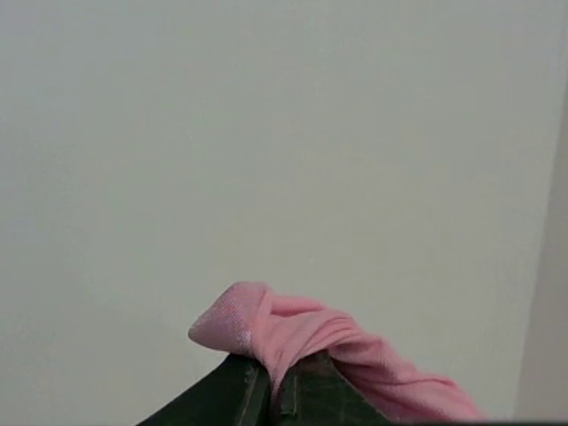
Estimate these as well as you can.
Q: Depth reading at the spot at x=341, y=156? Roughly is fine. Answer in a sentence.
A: The image puts the spot at x=341, y=156 at a depth of 466 mm.
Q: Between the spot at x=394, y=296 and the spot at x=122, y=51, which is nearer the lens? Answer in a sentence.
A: Comparing the spot at x=122, y=51 with the spot at x=394, y=296, the nearer to the camera is the spot at x=122, y=51.
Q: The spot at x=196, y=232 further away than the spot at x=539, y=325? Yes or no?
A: no
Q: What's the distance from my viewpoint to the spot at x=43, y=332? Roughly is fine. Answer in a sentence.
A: The spot at x=43, y=332 is at a depth of 406 mm.
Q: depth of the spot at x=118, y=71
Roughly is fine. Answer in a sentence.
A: In this image, the depth of the spot at x=118, y=71 is roughly 401 mm.
